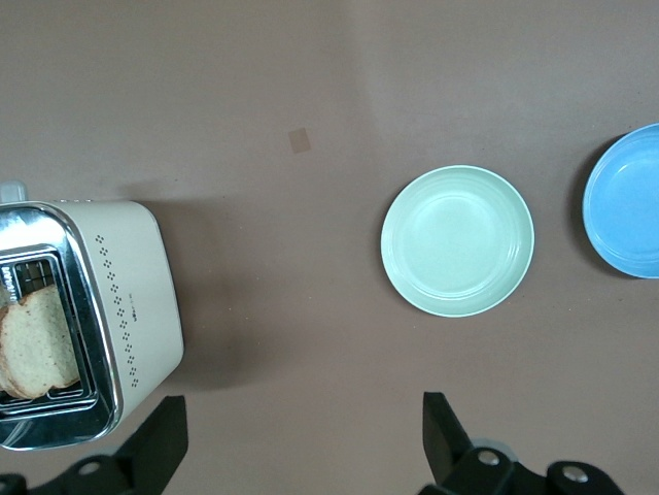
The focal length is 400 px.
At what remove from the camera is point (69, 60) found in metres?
0.525

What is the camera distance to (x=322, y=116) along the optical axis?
1.722 ft

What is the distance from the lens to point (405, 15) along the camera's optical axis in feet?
1.658

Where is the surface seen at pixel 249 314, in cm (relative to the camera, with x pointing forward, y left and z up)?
(56.7, 11.8, -8.8)

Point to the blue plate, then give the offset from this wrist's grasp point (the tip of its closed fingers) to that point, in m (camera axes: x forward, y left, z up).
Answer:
(628, 201), offset (0.357, -0.400, 0.129)

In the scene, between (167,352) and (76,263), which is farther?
(167,352)

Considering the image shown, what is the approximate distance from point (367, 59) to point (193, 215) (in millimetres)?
311

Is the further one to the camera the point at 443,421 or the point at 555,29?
the point at 555,29

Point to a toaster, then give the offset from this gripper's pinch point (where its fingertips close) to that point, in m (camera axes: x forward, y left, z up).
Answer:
(135, 299), offset (0.283, 0.212, 0.009)

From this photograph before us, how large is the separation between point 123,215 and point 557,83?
56.6 cm

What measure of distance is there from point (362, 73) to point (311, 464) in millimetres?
562

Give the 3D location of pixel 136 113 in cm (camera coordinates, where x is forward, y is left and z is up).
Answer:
(53.2, 26.4, 18.5)

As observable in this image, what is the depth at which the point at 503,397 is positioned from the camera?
572 mm

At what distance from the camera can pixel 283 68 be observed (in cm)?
51.8

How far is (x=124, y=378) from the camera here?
1.351ft

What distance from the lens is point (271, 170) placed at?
1.762ft

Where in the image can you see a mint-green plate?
[458,240]

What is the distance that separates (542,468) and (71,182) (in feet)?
2.598

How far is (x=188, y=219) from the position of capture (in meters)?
0.550
